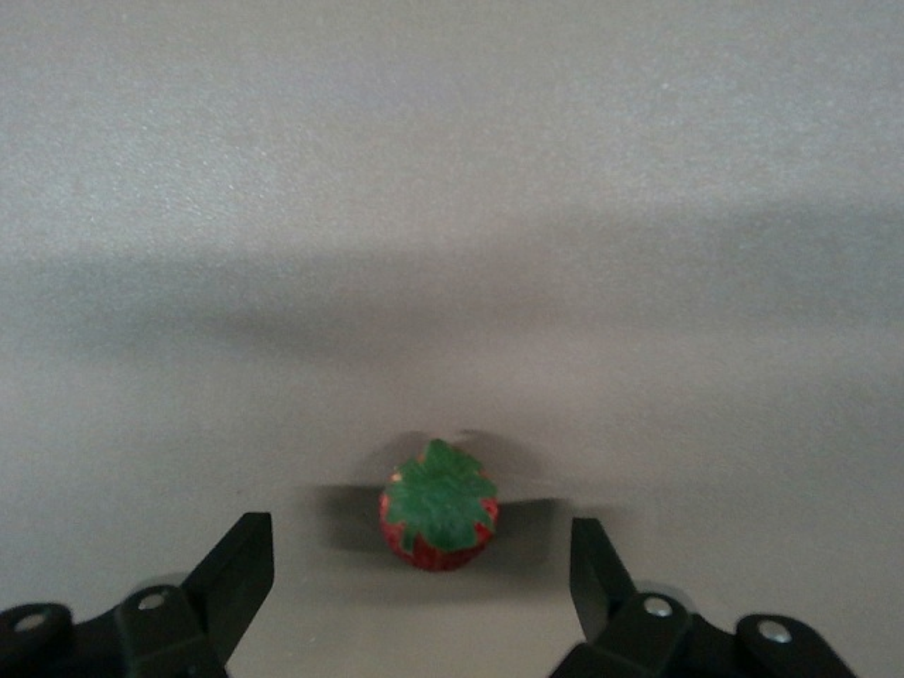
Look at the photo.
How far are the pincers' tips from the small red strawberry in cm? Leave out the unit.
3.9
